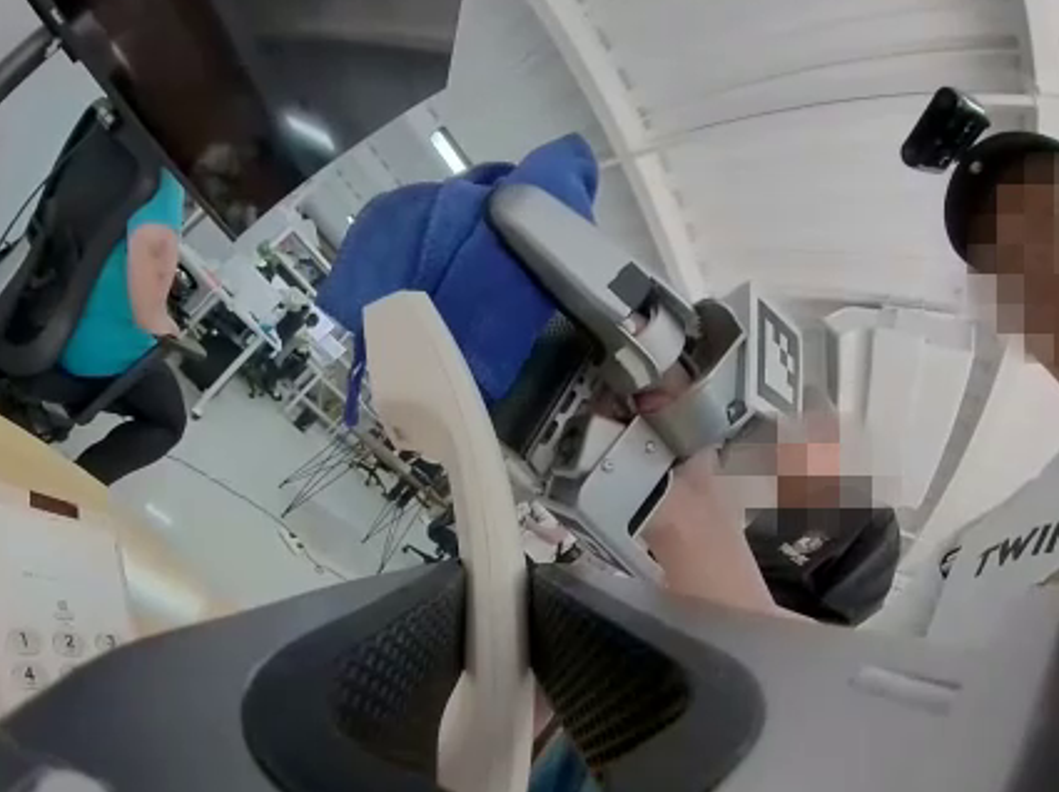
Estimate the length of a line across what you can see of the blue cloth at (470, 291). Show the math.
Actual span ~ 9.8 cm
Edge pixels: (444, 183), (497, 398)
Span in pixels = sqrt((497 - 444)**2 + (398 - 183)**2) = 221 px
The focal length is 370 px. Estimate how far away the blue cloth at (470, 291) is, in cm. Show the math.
Depth = focal length * actual span / span in pixels = 370 * 9.8 / 221 = 16.4 cm
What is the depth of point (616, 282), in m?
0.15
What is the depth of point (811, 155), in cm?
124.3
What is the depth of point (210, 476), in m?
1.79
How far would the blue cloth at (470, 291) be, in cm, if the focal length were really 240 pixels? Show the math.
Depth = focal length * actual span / span in pixels = 240 * 9.8 / 221 = 10.6 cm
